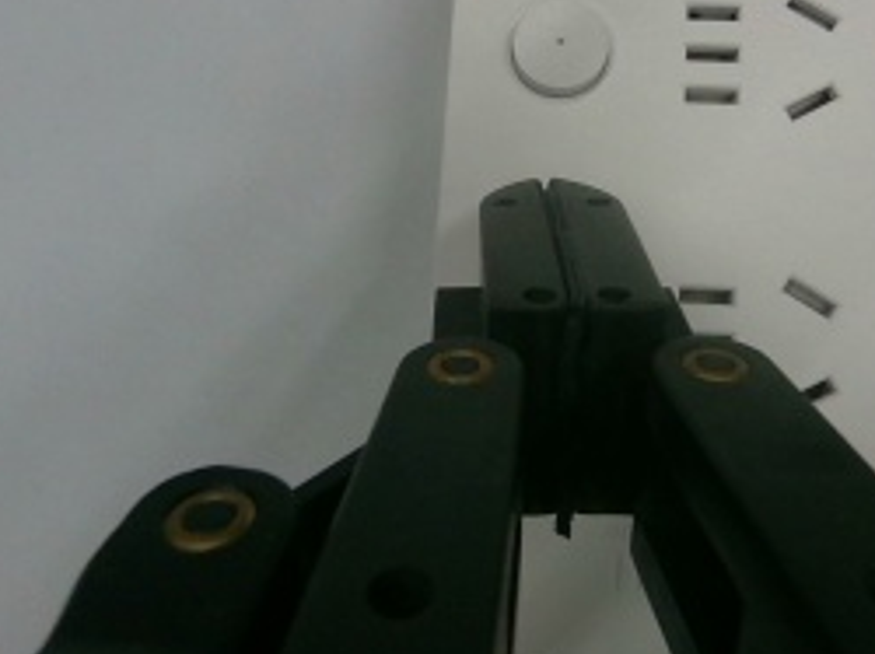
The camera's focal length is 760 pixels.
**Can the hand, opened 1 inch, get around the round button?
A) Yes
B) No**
A

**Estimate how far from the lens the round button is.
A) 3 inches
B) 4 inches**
B

